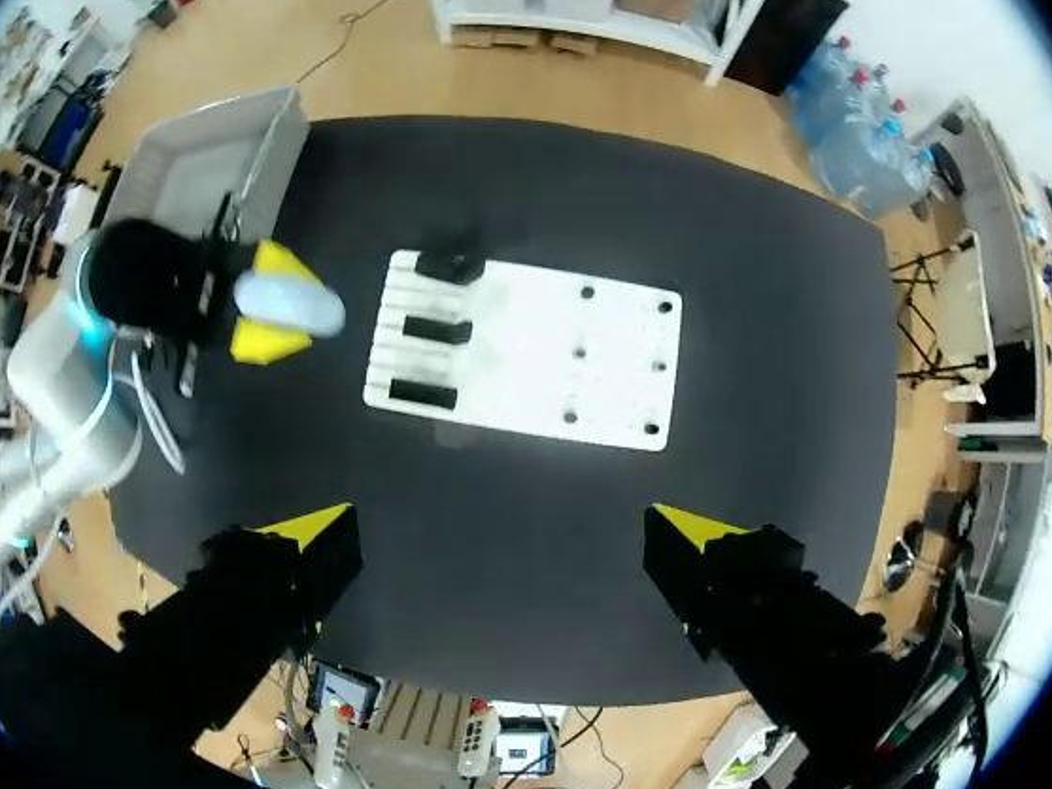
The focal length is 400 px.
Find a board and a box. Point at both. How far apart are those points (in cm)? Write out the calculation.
Board: at (539, 363), depth ≈ 37.1 cm
Box: at (223, 153), depth ≈ 40.2 cm
Difference across the image ≈ 55.1 cm
Depth difference = 40.2 - 37.1 = 3.1 cm
Total distance = √(difference across the image² + depth difference²) = √(55.1² + 3.1²) = 55.2 cm
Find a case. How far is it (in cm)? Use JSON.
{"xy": [310, 310], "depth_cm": 16.8}
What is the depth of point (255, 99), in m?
0.331
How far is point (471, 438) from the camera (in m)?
0.372
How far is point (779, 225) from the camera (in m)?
0.390
